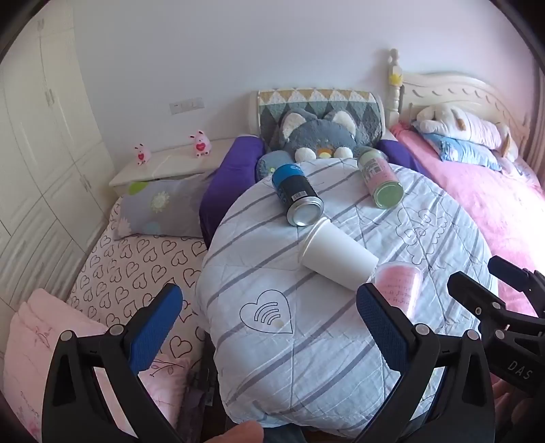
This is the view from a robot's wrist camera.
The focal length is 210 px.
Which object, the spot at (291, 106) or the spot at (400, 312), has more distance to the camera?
The spot at (291, 106).

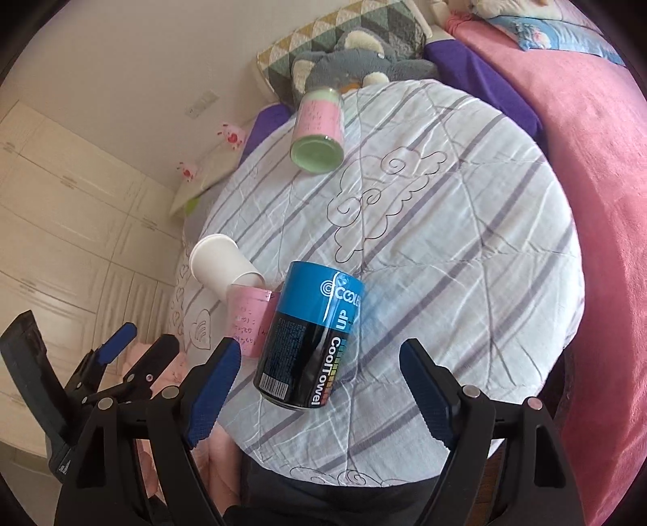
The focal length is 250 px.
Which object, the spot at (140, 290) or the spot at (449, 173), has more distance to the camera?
The spot at (140, 290).

